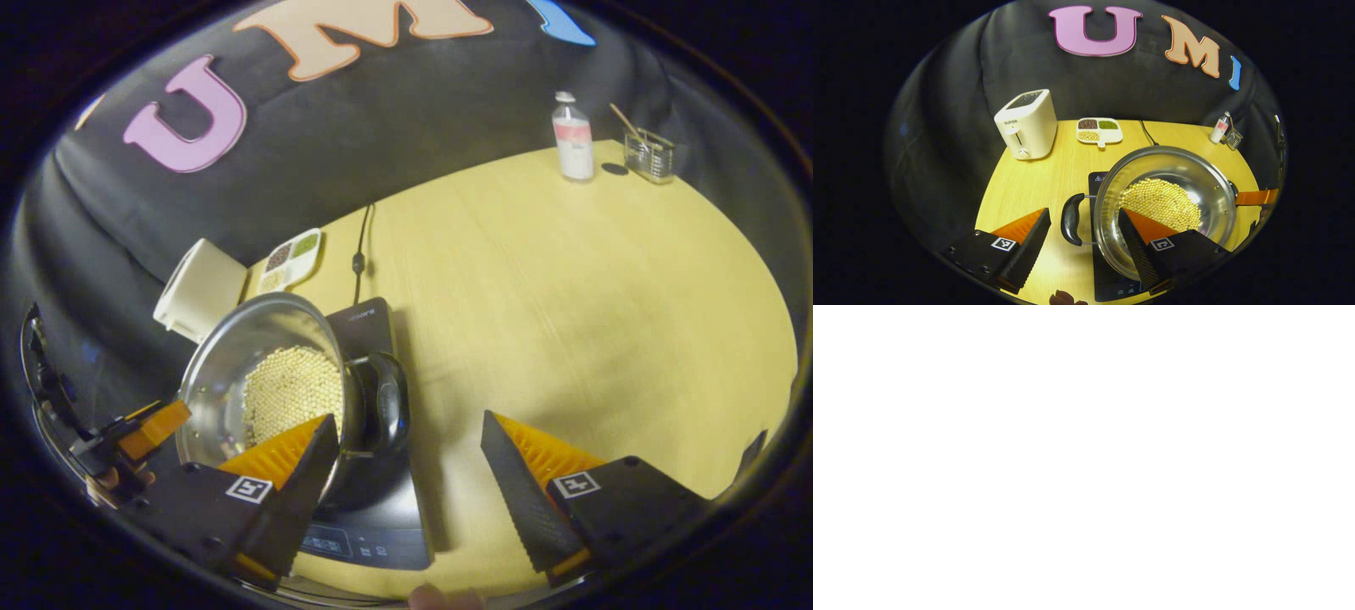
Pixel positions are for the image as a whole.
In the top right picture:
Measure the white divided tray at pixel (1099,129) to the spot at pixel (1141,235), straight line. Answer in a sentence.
Between the white divided tray at pixel (1099,129) and the spot at pixel (1141,235), the distance is 39.5 cm.
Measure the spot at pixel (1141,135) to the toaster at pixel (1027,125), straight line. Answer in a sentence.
Between the spot at pixel (1141,135) and the toaster at pixel (1027,125), the distance is 38.0 cm.
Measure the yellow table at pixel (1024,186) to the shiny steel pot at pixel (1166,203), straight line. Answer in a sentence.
Between the yellow table at pixel (1024,186) and the shiny steel pot at pixel (1166,203), the distance is 30.8 cm.
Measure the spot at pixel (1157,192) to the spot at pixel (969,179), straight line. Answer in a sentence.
Between the spot at pixel (1157,192) and the spot at pixel (969,179), the distance is 63.5 cm.
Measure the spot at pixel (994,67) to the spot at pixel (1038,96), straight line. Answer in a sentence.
Between the spot at pixel (994,67) and the spot at pixel (1038,96), the distance is 26.8 cm.
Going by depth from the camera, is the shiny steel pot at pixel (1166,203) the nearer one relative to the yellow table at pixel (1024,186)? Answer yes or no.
Yes.
